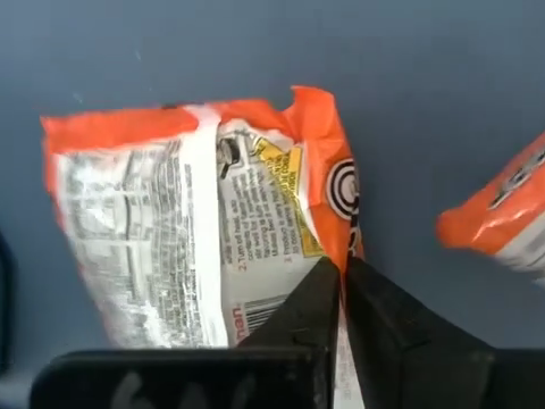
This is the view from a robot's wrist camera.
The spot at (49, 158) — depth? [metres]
0.125 metres.

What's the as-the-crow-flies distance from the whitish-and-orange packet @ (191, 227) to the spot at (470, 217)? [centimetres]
7.5 centimetres.

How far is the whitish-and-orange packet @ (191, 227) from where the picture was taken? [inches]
4.1 inches.

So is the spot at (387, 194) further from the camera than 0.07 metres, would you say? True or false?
True.

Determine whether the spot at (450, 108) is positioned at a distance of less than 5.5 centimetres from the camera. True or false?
False.

